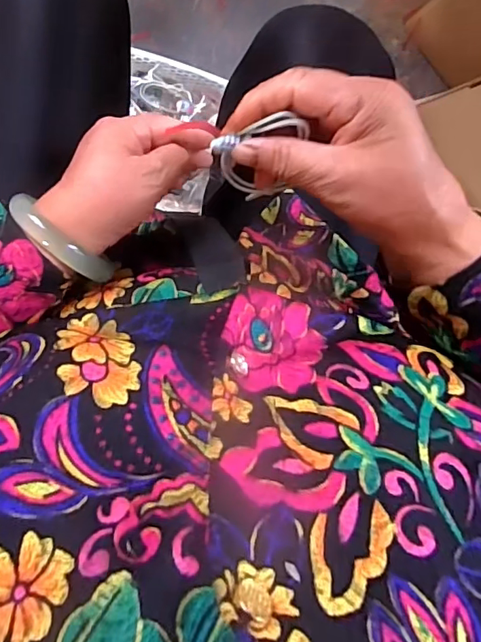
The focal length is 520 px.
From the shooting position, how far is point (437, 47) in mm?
783

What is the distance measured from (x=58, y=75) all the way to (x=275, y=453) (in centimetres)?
29.2

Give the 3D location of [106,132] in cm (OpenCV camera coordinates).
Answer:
(-8.2, -11.6, 28.3)

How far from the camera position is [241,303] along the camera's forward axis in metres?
0.252

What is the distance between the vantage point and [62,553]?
0.183 metres

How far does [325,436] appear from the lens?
226 millimetres

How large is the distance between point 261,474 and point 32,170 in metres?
0.264

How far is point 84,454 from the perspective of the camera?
0.204 metres

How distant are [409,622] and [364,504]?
0.035 meters

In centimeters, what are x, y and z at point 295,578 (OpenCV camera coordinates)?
(1.2, 7.2, 18.7)

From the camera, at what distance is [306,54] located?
0.421 m

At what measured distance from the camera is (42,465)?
0.654ft

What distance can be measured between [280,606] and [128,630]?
0.149 feet

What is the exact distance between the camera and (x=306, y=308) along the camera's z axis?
0.278 meters

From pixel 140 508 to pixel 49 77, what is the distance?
293 millimetres

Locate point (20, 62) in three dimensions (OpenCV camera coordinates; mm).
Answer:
(-157, -184, 311)

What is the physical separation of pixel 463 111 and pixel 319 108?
425mm

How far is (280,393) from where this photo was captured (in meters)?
0.236
